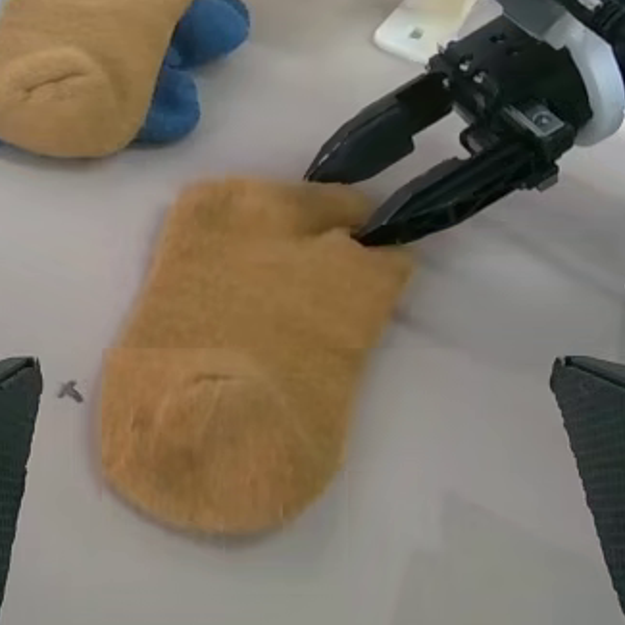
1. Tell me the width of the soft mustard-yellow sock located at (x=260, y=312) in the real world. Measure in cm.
7.4
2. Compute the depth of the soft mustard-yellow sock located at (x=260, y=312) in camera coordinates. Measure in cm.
24.5
